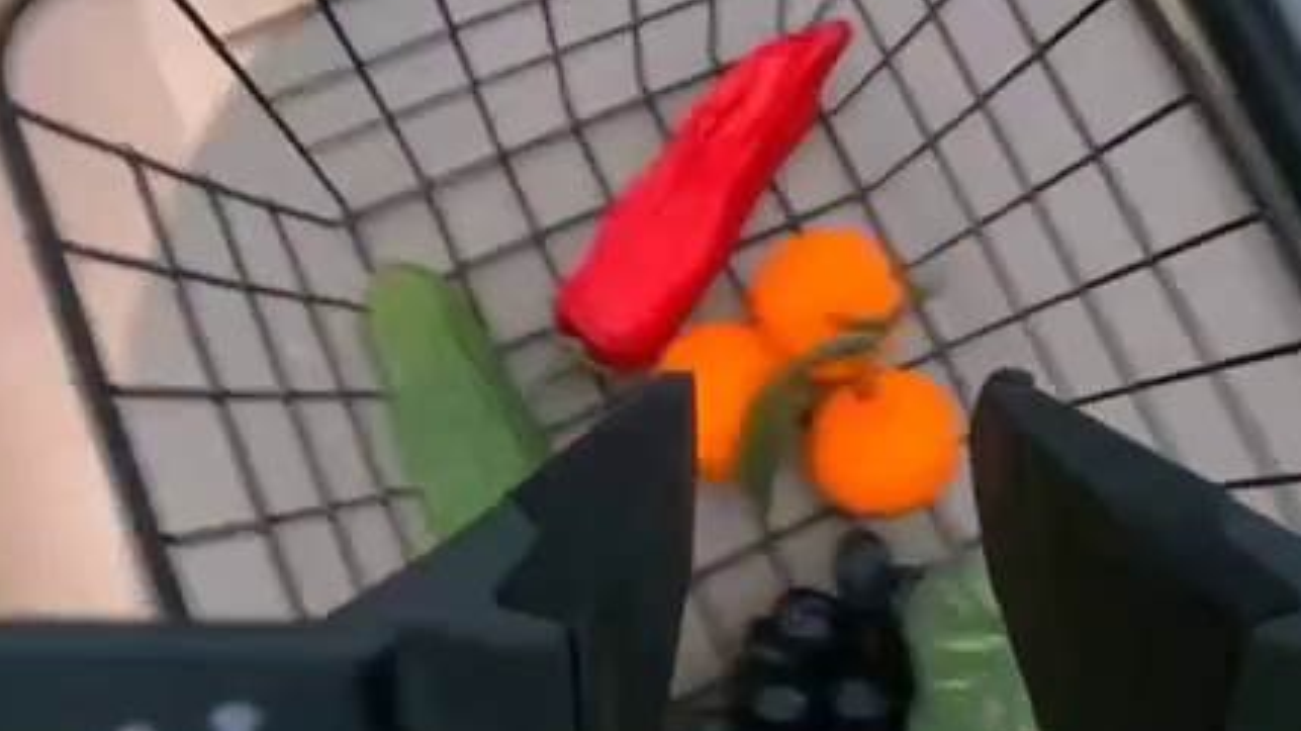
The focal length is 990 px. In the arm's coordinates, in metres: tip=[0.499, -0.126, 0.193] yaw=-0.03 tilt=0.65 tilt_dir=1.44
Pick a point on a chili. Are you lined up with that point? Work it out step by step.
Chili: at (692, 189)
Spot straight below the gripper: (728, 495)
Error right in the picture ~ -0.013 m
Error up in the picture ~ 0.082 m
Picture right, in the arm's axes = (cos(yaw), sin(yaw)) = (cos(-0.03), sin(-0.03)) = (1.000, -0.030)
Picture up, in the arm's axes = (-sin(yaw), cos(yaw)) = (0.030, 1.000)
Move = error right * picture right + error up * picture up = -0.013 * (1.000, -0.030) + 0.082 * (0.030, 1.000) = (-0.011, 0.082) m
Goal = tip + move = (0.499, -0.126) + (-0.011, 0.082) = (0.488, -0.044) m
Distance to move = sqrt((-0.011)**2 + 0.082**2) = 0.083 m
Lined up (within 0.02 m)? 0.083 >= 0.02, so no
